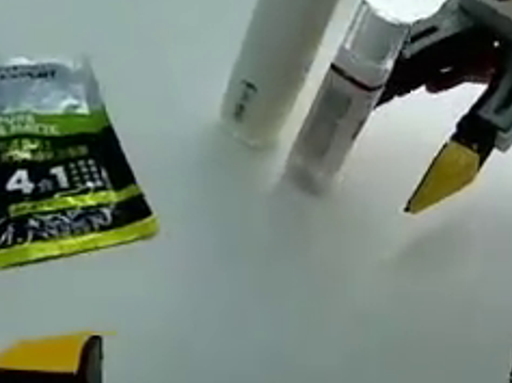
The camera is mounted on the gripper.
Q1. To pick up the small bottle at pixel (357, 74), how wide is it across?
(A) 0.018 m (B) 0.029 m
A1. (B)

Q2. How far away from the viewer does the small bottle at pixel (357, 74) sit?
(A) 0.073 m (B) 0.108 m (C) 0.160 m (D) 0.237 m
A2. (D)

